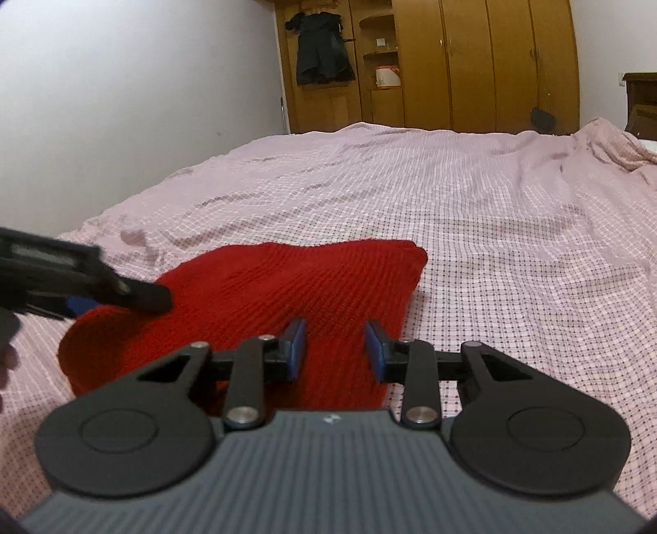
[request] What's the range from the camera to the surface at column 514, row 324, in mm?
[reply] 221 mm
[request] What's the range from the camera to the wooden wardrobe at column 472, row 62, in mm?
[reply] 1992 mm
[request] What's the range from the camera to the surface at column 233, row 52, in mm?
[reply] 2398 mm
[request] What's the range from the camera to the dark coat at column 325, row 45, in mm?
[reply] 2704 mm
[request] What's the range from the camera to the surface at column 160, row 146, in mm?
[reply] 1916 mm
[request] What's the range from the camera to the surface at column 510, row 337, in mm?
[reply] 209 mm
